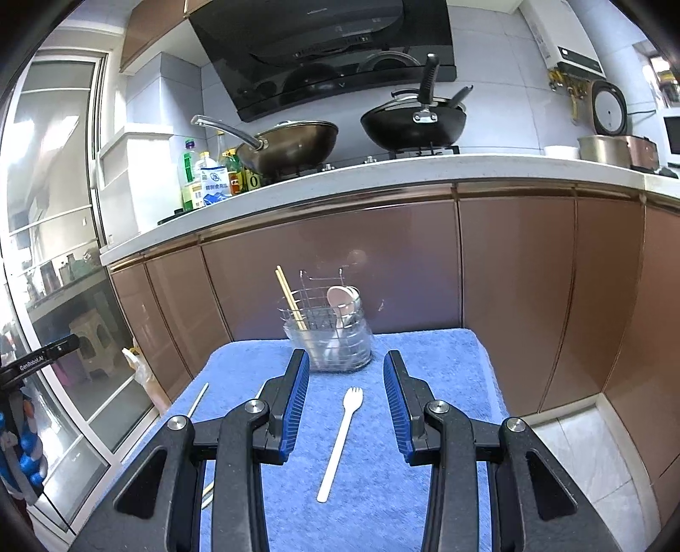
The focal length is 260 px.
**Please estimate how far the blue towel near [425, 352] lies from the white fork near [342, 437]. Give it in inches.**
8.9 in.

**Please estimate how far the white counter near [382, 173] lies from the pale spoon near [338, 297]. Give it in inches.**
9.0 in.

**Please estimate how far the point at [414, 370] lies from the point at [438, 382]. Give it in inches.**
2.0 in.

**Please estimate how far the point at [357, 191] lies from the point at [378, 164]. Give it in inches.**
2.5 in.

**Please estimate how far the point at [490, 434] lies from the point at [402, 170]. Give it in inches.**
17.2 in.

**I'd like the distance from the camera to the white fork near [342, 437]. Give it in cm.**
31.3 cm.

